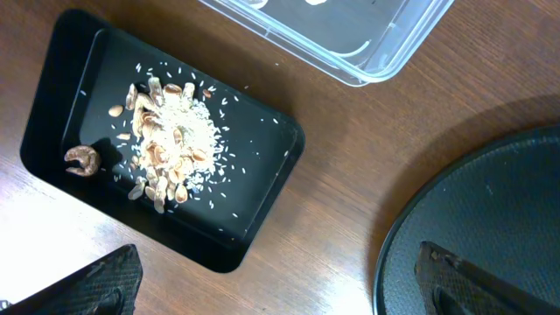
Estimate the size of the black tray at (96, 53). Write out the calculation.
True span: about 27.0 cm
Edges: (39, 84), (271, 204)
Span in the image = sqrt((271 - 39)^2 + (204 - 84)^2) = 261 px
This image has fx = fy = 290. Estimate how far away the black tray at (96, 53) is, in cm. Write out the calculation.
Distance from the camera = focal length * true span / span in the image = 290 * 27.0 / 261 = 30.0 cm
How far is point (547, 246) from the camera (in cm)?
30.3
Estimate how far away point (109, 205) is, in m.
0.318
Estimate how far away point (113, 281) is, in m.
0.079
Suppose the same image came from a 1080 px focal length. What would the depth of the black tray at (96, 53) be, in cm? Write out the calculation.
Distance from the camera = focal length * true span / span in the image = 1080 * 27.0 / 261 = 111.7 cm
